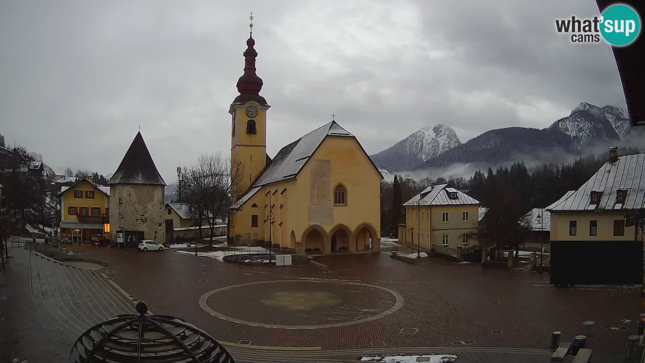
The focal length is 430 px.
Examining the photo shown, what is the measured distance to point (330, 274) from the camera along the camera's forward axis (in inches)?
1061

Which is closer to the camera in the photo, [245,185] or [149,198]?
[149,198]

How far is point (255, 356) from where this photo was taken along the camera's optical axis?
12008 mm

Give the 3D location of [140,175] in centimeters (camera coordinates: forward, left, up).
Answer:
(4209, 1770, 54)

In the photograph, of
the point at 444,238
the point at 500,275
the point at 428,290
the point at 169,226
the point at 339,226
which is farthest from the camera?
the point at 169,226

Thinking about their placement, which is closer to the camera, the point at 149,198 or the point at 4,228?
the point at 4,228

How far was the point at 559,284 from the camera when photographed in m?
22.2

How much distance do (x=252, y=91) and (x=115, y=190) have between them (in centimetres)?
1948

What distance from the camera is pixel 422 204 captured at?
157 feet

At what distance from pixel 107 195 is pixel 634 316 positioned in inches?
2012

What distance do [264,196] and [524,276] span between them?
27641 mm

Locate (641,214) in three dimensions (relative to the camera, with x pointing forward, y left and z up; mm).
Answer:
(14219, -10483, -1087)

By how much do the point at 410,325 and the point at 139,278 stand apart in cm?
1587

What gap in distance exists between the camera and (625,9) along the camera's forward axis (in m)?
4.38

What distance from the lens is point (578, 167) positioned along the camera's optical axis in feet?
249

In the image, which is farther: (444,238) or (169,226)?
(169,226)

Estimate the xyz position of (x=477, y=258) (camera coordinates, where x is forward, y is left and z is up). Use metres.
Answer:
(35.88, -12.83, -6.36)

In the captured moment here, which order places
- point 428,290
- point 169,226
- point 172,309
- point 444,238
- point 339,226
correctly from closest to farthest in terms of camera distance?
point 172,309 → point 428,290 → point 339,226 → point 444,238 → point 169,226

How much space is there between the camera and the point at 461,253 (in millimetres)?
33469

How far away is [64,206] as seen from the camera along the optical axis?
49.7m

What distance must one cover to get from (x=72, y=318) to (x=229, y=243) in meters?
31.6

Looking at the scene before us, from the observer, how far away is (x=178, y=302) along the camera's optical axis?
18.5 meters

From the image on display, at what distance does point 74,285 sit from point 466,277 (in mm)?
20801
